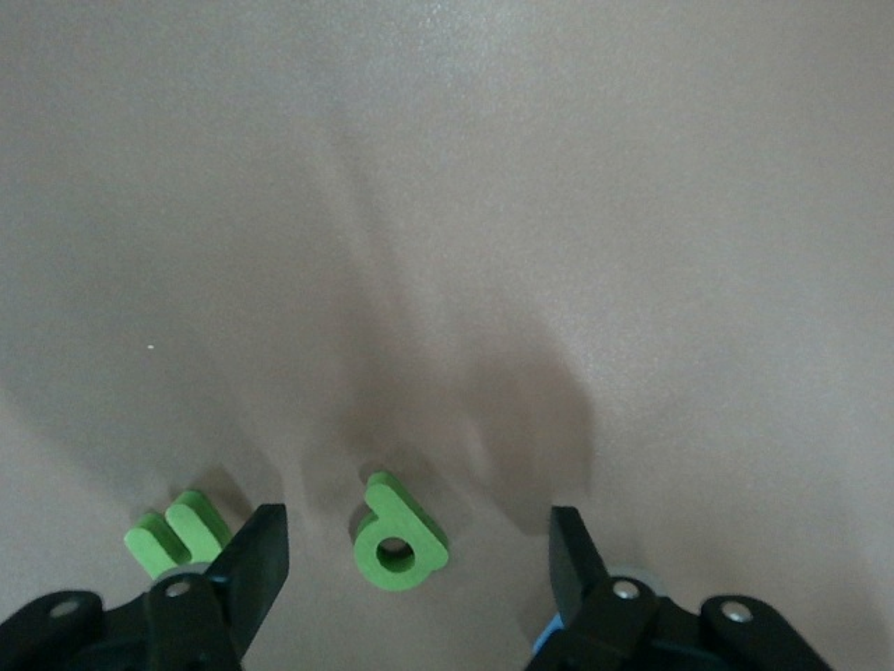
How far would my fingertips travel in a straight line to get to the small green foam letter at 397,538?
~0.7 cm

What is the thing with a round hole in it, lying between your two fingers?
It's a green, foam-like character shaped like a letter 'a' or a number 6.

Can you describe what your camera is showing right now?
Two black gripper fingers reach in from the bottom of the view over a plain greyish-beige surface, with two green foam-like characters near them and a bit of something blue by the right finger.

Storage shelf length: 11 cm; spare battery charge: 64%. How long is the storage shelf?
11 cm

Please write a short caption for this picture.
A black gripper above green foam-like characters on a plain surface.

